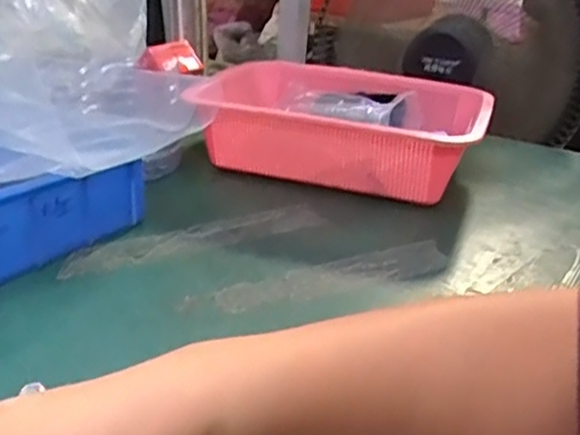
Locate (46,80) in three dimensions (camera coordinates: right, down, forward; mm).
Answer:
(-236, -133, 634)

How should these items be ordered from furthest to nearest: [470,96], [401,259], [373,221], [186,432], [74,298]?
[470,96] → [373,221] → [401,259] → [74,298] → [186,432]

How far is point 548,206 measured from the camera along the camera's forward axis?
64.4 centimetres

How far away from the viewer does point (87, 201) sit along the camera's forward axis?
0.501 meters

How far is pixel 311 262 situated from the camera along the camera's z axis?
0.513 meters

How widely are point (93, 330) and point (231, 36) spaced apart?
164.0 cm

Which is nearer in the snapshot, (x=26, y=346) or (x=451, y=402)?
(x=451, y=402)

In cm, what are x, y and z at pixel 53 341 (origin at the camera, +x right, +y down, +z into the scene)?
(-15.0, 7.9, 41.7)

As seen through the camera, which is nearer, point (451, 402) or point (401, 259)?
point (451, 402)

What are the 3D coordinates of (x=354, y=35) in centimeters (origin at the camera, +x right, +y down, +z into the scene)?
(13.0, -36.7, 131.1)

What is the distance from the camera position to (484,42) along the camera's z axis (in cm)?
85.1

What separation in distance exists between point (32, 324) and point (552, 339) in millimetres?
319

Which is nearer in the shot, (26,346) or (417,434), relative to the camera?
(417,434)

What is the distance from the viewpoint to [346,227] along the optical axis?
1.882 ft

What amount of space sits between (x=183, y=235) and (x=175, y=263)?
4.3cm

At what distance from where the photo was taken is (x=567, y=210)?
629mm

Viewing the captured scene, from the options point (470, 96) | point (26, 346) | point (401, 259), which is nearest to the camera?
point (26, 346)

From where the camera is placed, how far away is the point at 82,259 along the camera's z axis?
1.646 ft

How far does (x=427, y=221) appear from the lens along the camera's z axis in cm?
58.8

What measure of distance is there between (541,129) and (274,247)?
2.241 feet

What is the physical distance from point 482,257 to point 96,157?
319 millimetres

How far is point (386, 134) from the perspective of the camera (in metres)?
0.573

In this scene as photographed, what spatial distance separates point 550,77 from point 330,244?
510 millimetres
